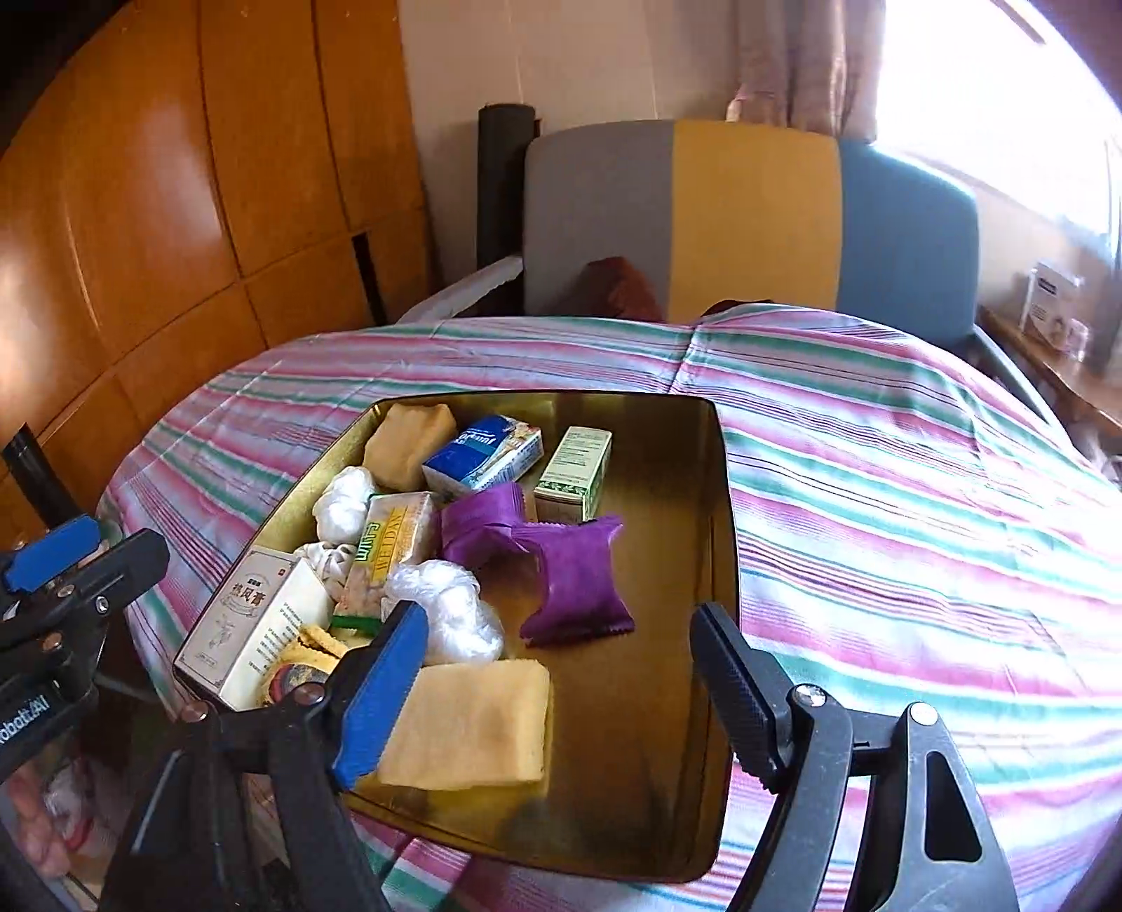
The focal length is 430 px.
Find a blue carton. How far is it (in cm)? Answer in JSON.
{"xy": [484, 451], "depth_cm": 28.5}
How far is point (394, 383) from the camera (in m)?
0.468
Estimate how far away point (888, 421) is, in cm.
32.7
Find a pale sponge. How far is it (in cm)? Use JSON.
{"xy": [469, 725], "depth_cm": 14.6}
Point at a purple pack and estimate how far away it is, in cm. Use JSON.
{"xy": [578, 583], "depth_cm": 19.9}
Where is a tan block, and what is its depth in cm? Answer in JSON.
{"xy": [411, 446], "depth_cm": 29.9}
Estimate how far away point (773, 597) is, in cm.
21.6
